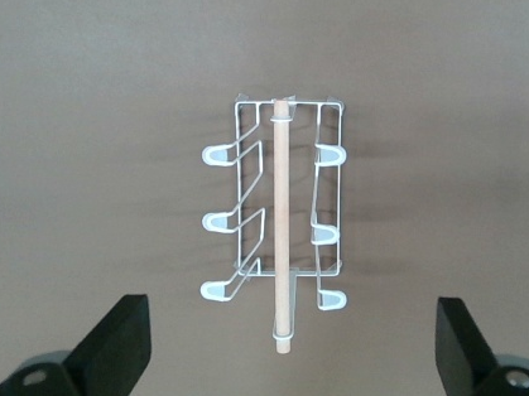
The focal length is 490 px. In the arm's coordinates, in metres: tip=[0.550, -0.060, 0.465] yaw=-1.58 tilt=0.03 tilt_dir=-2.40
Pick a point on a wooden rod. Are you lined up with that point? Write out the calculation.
Wooden rod: at (282, 105)
Spot straight below the gripper: (308, 150)
Gap right in the image ≈ -0.021 m
Gap up in the image ≈ 0.065 m
Image right, in the arm's axes = (cos(yaw), sin(yaw)) = (cos(-1.58), sin(-1.58)) = (-0.009, -1.000)
Image up, in the arm's axes = (-sin(yaw), cos(yaw)) = (1.000, -0.009)
Move = gap right * image right + gap up * image up = -0.021 * (-0.009, -1.000) + 0.065 * (1.000, -0.009) = (0.065, 0.020) m
Goal = tip + move = (0.550, -0.060) + (0.065, 0.020) = (0.615, -0.040) m
Length of the move = sqrt(0.065^2 + 0.020^2) = 0.068 m
Lined up (within 0.02 m)? 0.068 >= 0.02, so no
